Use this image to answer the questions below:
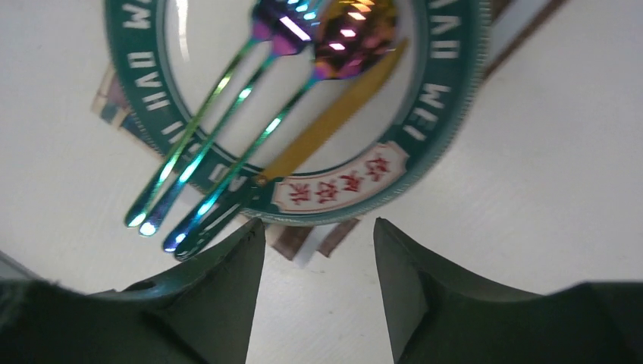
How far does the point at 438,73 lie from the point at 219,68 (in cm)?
12.8

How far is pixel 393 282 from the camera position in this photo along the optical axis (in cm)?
10.8

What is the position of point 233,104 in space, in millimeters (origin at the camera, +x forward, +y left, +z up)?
(199, 54, 49)

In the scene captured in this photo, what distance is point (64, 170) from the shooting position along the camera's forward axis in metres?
0.275

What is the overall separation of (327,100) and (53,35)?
0.205m

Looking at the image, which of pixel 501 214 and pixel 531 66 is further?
pixel 501 214

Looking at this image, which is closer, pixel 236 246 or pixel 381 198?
pixel 236 246

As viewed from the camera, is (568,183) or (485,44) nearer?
(485,44)

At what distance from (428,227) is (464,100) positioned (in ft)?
0.325

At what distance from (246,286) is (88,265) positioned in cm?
29.0

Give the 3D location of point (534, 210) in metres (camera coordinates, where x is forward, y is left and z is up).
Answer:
(0.219, -0.143, -0.017)

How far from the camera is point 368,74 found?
0.597 ft

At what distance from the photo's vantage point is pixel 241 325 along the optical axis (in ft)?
0.344

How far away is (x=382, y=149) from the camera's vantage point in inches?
7.69

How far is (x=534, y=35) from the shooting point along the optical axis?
0.590ft

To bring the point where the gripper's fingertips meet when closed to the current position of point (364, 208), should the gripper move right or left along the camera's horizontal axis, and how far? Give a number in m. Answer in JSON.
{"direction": "right", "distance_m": 0.028}

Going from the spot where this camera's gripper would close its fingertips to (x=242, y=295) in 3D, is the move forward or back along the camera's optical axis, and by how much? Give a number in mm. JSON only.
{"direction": "back", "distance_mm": 44}

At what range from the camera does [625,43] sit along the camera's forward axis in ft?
0.577

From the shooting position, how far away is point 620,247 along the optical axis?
0.718 ft

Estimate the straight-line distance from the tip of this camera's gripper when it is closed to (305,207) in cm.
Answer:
6.4

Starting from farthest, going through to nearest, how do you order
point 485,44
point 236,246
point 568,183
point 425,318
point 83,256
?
1. point 83,256
2. point 568,183
3. point 485,44
4. point 236,246
5. point 425,318

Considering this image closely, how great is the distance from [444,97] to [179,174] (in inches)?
6.60

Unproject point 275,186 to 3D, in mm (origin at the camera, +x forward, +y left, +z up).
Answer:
(215, 31, -1)

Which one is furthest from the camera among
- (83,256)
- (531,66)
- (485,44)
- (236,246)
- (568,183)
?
(83,256)

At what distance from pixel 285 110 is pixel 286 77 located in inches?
0.75

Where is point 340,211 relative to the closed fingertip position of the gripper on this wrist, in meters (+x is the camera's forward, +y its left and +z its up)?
(0.061, -0.013, 0.000)

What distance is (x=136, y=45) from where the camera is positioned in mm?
192
